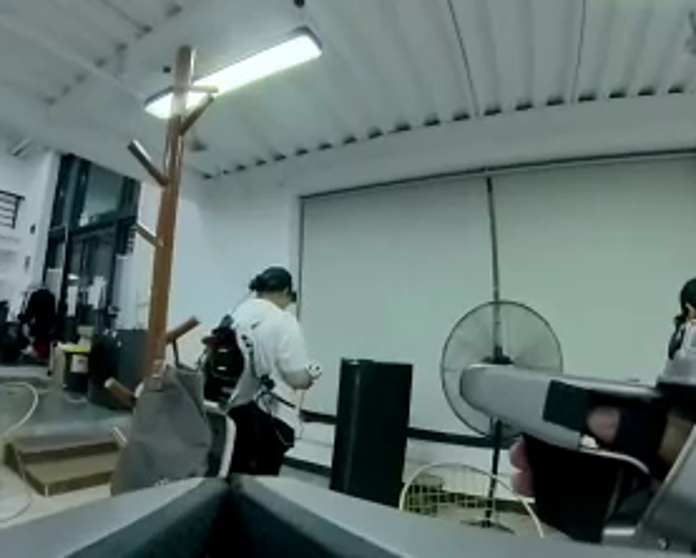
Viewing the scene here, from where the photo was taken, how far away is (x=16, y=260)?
5.618 meters

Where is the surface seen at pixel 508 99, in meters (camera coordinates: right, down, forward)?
(1.429, -1.511, 3.186)

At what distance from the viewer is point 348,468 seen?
8.255 feet

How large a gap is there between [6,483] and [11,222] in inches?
226.57

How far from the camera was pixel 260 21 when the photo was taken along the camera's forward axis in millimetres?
2155

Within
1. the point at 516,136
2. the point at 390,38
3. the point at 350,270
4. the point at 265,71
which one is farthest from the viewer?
the point at 350,270

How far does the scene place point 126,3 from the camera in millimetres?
1793

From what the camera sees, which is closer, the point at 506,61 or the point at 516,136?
the point at 506,61

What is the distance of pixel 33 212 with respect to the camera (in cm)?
552.1

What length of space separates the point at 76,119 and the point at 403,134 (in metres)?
3.172

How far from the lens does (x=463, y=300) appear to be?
365.5cm

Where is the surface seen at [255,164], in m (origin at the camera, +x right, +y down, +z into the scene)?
(-1.037, -1.355, 4.270)

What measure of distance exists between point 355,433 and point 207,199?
3.461 metres

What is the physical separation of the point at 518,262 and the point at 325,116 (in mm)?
2173

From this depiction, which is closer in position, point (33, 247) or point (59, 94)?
point (59, 94)

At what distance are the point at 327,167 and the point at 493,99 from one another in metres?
1.727

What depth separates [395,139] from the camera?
12.392 feet

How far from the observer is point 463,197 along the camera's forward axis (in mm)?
3750

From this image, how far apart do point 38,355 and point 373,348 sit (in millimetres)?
6802

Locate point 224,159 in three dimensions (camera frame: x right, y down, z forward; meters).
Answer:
(-1.352, -1.394, 4.094)

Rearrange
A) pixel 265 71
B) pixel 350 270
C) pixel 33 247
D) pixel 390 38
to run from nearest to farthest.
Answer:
pixel 265 71, pixel 390 38, pixel 350 270, pixel 33 247

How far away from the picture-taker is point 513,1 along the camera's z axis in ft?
6.966

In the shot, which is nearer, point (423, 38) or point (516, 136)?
point (423, 38)
